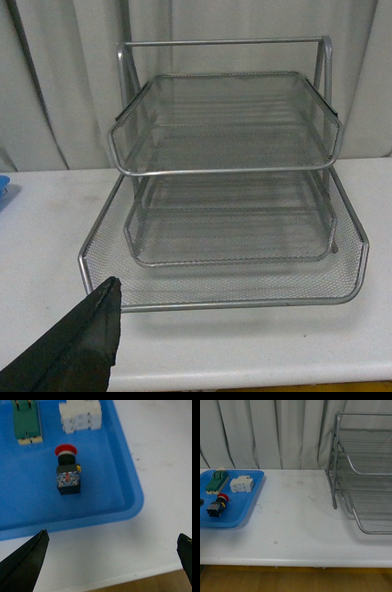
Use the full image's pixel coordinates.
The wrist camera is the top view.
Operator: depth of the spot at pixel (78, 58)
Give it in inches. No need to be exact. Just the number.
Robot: 25
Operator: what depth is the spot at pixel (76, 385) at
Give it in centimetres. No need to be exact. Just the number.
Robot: 8
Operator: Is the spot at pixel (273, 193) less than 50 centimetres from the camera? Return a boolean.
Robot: False
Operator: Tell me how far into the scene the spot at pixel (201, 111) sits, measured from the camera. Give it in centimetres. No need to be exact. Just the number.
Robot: 69
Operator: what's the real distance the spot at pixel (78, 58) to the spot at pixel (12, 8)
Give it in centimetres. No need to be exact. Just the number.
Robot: 12
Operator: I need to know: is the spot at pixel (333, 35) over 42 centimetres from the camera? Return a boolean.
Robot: True
